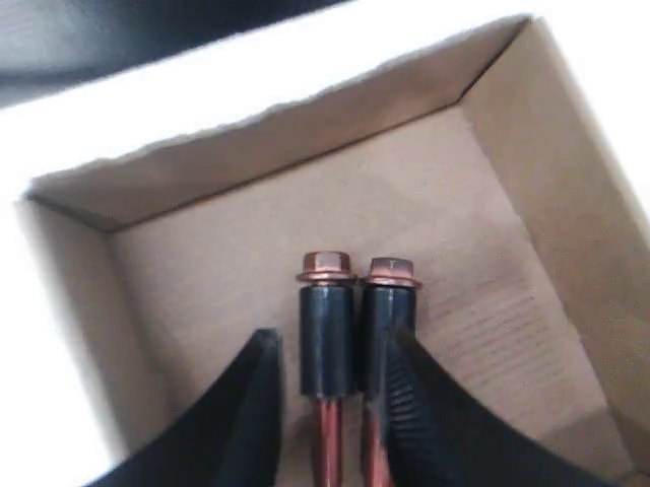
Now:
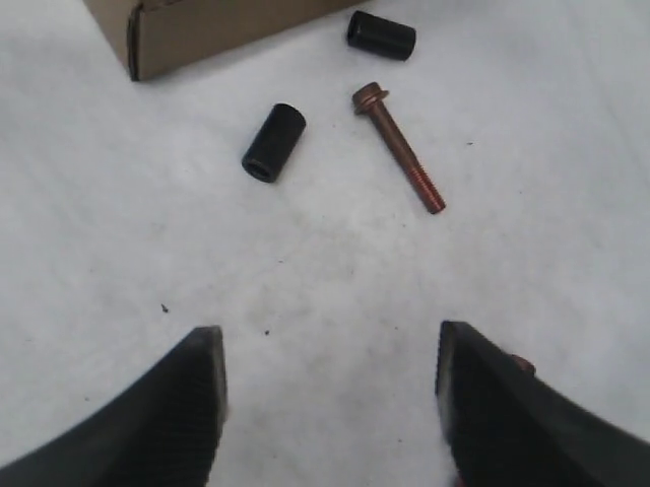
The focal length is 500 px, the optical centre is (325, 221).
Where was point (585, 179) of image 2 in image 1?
out of view
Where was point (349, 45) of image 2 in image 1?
out of view
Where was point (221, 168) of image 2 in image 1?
out of view
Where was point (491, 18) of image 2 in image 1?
out of view
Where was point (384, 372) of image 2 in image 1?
out of view
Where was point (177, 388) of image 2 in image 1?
on the gripper
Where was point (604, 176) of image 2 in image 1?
out of view
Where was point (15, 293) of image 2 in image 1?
out of view
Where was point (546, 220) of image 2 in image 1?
out of view
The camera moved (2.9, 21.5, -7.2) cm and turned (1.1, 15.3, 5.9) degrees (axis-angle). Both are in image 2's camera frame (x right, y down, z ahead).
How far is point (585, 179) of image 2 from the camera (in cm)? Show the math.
Match in image 1: out of view, so can't triangulate
Depth ≈ 29.6 cm
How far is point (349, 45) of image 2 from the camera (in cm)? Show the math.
Match in image 1: out of view, so can't triangulate
Depth ≈ 25.9 cm
